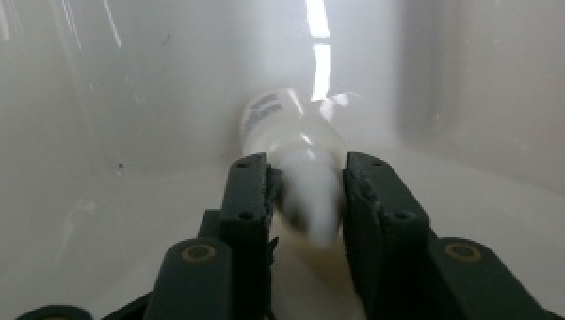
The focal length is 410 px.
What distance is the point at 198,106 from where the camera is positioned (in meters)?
0.169

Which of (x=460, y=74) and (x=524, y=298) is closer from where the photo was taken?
(x=524, y=298)

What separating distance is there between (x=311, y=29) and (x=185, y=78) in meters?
0.055

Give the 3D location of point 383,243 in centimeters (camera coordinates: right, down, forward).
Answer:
(1.9, 1.6, 7.8)

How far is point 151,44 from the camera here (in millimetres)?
160

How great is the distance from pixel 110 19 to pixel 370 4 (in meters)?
0.103

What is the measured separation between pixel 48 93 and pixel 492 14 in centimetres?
17.8

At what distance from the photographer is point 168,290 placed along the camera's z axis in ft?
0.202

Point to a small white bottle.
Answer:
(290, 136)

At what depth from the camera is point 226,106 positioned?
0.170 metres

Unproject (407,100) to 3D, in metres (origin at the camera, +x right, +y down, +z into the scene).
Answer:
(0.055, -0.026, 0.181)

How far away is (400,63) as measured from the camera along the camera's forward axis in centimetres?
17.7

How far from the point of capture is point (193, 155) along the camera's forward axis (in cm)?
17.4

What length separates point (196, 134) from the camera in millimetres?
172

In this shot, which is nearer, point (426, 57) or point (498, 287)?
point (498, 287)

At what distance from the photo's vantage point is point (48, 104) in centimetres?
15.8

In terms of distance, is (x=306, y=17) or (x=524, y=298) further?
(x=306, y=17)

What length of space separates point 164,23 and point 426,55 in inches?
4.30
